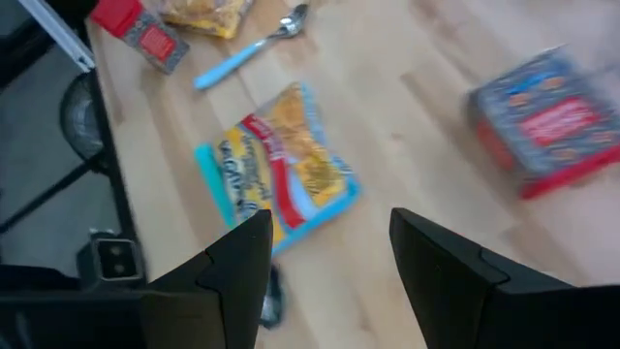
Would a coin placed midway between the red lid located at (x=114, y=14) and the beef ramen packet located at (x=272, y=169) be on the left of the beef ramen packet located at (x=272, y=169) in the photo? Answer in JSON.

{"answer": "yes"}

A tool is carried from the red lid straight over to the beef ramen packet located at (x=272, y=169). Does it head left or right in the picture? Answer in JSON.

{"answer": "right"}

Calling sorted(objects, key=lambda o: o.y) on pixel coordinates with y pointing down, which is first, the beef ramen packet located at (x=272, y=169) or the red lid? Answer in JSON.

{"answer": "the red lid"}

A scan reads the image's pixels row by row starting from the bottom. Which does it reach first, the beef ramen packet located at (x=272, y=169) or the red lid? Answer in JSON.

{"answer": "the beef ramen packet"}

